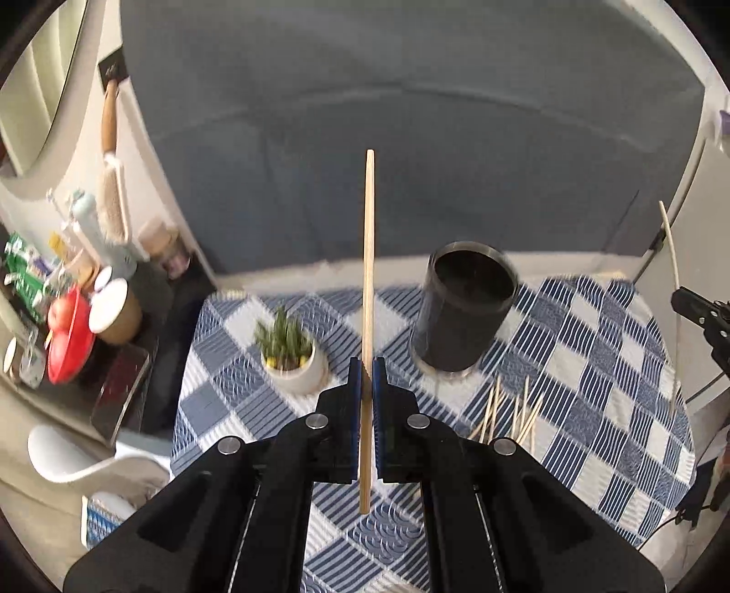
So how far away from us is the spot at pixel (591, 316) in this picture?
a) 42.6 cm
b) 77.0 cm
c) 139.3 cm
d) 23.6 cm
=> a)
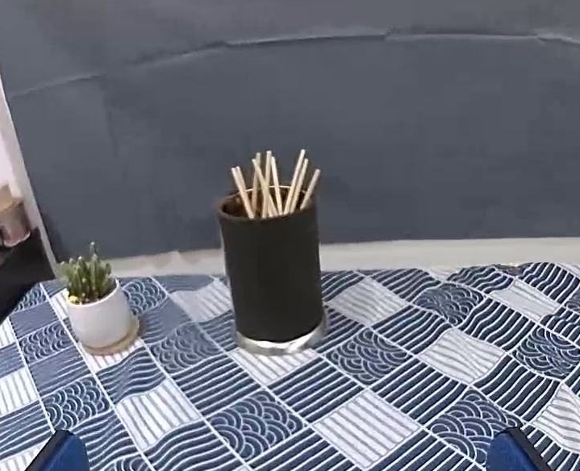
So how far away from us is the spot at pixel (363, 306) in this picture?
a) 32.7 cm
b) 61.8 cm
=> b)
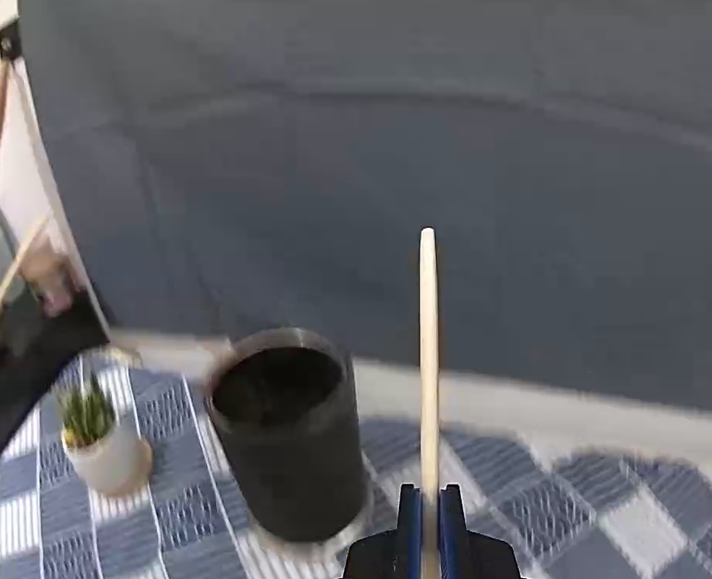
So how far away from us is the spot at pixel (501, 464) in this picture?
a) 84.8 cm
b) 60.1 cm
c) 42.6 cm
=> c)
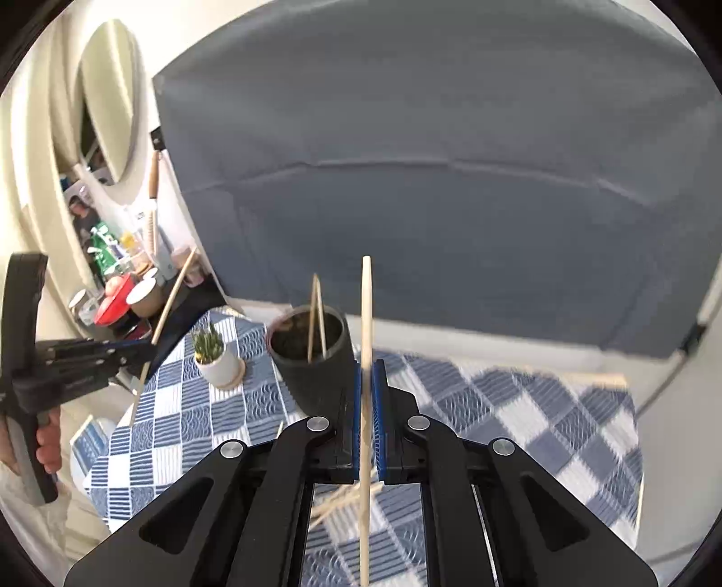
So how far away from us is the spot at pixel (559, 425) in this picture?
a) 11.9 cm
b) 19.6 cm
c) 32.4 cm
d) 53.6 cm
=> c)
